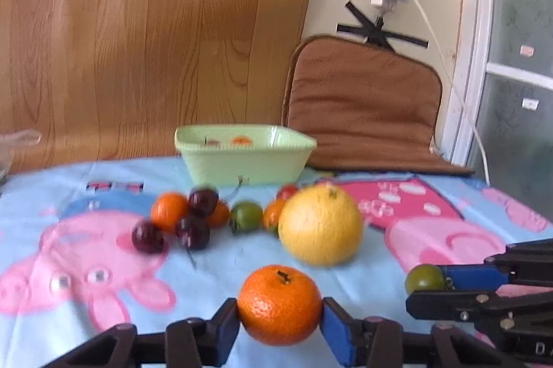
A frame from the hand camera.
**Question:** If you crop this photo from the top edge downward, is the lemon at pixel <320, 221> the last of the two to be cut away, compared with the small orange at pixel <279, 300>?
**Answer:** No

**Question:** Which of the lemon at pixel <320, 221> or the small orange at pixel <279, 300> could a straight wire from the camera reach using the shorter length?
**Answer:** The small orange

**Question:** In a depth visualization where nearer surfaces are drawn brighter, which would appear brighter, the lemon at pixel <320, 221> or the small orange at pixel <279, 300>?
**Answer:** The small orange

